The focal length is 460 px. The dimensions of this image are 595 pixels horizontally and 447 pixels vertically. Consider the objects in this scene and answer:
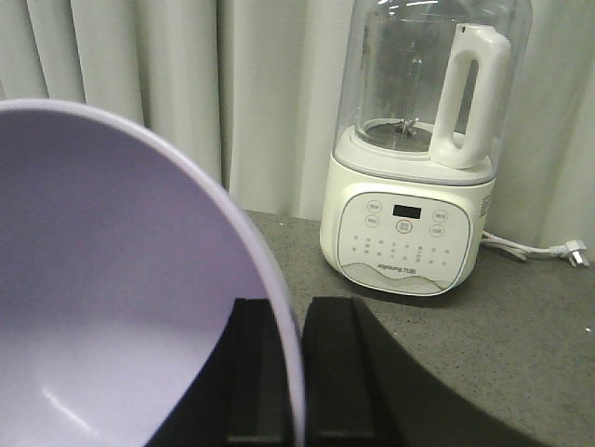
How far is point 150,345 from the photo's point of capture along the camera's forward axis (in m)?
0.165

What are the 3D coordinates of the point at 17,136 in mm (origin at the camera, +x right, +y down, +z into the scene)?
(-73, -19, 121)

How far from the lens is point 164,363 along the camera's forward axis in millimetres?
163

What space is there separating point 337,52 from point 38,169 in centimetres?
56.8

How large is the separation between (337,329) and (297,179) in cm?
65.9

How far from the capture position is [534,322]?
0.570 meters

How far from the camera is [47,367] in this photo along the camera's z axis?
16.4cm

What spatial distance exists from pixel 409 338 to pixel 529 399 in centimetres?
12.9

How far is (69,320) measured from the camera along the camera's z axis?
6.51 inches

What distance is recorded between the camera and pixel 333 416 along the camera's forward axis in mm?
77

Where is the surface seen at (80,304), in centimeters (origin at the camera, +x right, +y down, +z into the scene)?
(-7.7, 3.3, 16.4)

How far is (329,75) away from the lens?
2.177ft

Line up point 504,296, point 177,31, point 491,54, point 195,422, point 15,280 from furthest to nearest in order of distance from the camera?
point 177,31 > point 504,296 > point 491,54 > point 15,280 > point 195,422

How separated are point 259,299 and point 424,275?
1.562ft

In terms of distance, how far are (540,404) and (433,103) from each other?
33.7 centimetres

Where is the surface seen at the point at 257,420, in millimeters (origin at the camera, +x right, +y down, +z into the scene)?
(-6, 33, 72)

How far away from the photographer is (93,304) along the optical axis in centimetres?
16.5

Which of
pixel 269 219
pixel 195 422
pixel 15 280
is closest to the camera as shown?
pixel 195 422

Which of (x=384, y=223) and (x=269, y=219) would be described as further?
(x=269, y=219)

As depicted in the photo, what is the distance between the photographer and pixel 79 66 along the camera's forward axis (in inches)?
29.24

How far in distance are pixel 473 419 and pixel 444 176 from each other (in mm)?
476

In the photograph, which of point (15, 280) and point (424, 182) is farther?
point (424, 182)
